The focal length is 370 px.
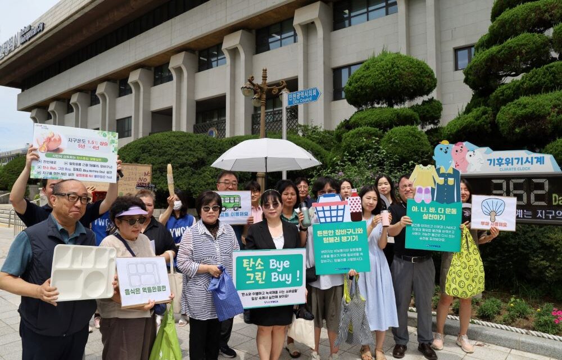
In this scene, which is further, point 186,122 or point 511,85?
point 186,122

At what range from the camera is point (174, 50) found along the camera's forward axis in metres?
26.6

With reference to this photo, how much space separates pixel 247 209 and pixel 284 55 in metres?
17.9

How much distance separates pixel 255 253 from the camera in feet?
12.4

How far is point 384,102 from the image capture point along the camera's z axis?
1117 centimetres

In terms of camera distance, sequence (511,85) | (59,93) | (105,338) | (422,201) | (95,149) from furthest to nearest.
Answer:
(59,93), (511,85), (422,201), (95,149), (105,338)

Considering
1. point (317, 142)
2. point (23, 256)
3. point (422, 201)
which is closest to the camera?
point (23, 256)

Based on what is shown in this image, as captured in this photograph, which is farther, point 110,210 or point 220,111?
point 220,111

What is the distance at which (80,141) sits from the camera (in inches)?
143

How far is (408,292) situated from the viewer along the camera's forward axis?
179 inches

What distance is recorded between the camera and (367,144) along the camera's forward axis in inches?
376

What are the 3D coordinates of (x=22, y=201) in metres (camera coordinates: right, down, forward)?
(-2.17, 0.18, 3.10)

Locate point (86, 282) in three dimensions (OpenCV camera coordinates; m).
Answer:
(-1.35, 0.71, 2.57)

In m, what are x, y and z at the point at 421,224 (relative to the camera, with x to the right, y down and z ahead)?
(1.66, 0.52, 4.36)

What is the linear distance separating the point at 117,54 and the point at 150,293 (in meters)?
31.8

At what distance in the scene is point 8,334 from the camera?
5254 mm

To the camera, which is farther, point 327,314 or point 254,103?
point 254,103

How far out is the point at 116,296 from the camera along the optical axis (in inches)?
113

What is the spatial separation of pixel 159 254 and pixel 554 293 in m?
6.05

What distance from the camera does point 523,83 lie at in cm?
748

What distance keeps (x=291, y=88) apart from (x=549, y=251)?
18.4 m

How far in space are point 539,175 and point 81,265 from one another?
232 inches

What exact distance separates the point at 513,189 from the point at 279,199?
3.87 metres
